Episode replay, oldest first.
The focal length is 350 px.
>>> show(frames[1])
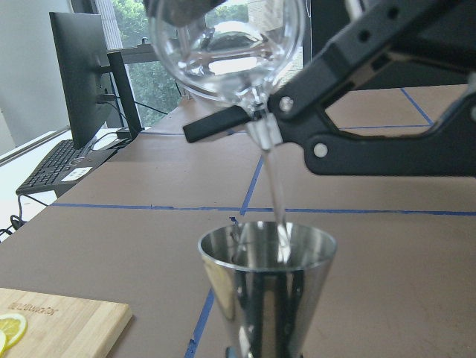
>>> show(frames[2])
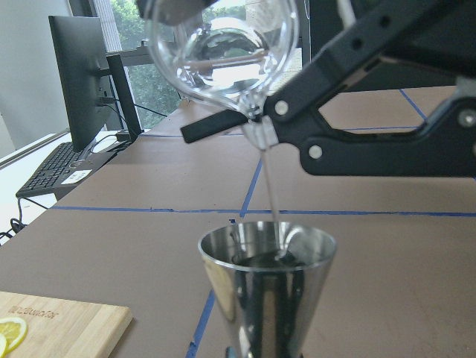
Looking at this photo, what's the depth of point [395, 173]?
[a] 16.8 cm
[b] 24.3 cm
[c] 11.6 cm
[c]
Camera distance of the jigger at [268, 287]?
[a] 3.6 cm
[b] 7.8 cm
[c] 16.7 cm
[c]
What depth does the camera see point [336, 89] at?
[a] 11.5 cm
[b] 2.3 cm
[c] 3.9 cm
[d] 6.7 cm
[a]
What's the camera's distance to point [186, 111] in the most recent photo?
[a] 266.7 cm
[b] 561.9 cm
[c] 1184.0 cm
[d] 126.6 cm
[d]
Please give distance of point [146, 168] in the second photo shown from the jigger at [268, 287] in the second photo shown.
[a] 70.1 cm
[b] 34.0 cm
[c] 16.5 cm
[a]
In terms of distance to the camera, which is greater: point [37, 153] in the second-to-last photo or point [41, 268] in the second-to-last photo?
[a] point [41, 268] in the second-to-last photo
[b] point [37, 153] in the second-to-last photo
[b]
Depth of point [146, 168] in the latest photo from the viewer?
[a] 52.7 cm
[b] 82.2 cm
[b]
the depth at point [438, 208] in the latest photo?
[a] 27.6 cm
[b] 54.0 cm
[b]
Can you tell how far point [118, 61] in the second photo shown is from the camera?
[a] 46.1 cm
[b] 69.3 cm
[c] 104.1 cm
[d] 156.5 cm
[c]
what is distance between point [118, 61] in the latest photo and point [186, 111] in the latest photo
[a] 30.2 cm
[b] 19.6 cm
[a]
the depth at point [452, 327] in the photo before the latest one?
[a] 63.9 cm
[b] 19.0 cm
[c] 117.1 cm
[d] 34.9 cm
[d]
